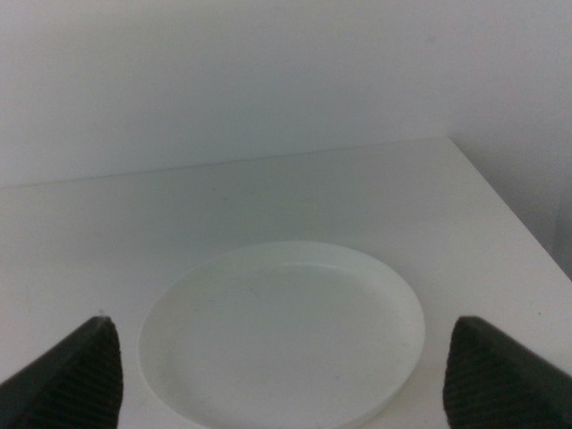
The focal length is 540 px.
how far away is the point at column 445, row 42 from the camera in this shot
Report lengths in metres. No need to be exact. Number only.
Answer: 0.59
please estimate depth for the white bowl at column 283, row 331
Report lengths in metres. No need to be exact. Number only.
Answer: 0.37
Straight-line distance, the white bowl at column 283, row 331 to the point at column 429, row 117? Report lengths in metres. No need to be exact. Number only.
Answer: 0.37
